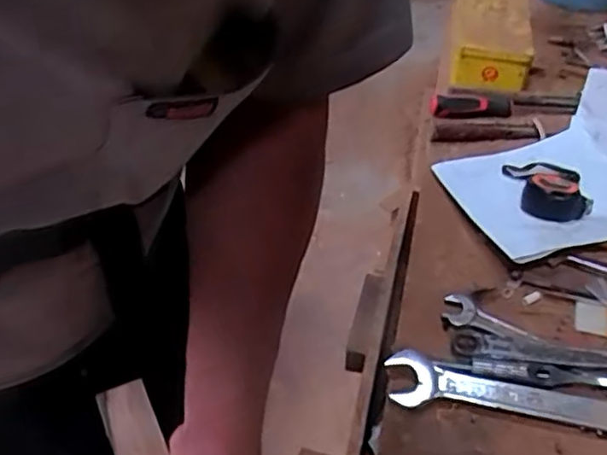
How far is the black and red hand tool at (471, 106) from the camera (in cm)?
88.6
